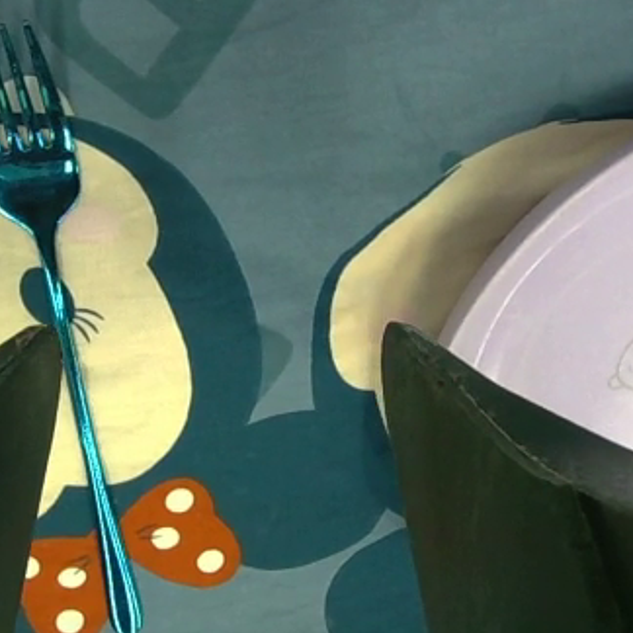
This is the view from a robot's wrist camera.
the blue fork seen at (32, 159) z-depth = 19.8 cm
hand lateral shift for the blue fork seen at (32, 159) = 4.9 cm left
